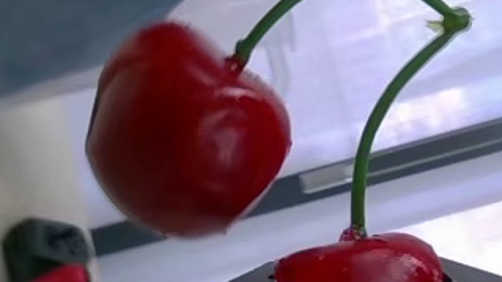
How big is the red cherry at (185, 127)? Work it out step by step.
Actual size ≈ 3.0 cm
Endpoints: (125, 215), (233, 59)
Size in pixels = sqrt((233 - 125)^2 + (215 - 59)^2) = 190 px
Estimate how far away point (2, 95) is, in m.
0.398
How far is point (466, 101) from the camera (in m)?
0.800
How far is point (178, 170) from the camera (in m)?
0.089
